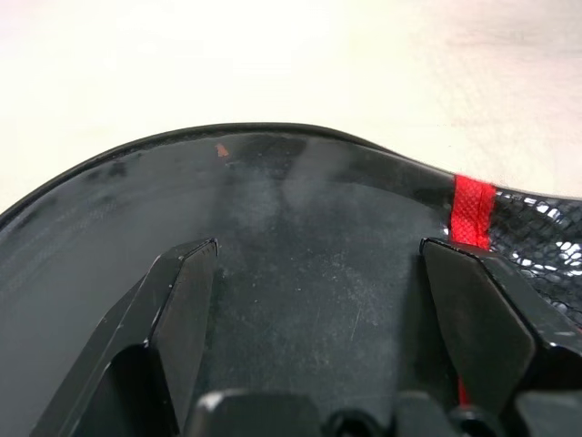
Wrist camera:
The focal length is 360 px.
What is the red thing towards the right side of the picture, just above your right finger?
It's a strip of red woven strap or trim.
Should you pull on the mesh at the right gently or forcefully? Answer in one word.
Gently
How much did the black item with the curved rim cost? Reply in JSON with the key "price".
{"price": "can't tell from the photo"}
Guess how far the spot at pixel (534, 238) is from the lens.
4.1 in.
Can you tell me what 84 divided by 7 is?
It's 12
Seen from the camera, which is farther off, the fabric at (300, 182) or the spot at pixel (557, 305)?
The fabric at (300, 182).
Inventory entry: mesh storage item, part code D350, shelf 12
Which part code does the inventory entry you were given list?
Part code D350
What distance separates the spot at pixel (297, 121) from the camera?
6.2 in.
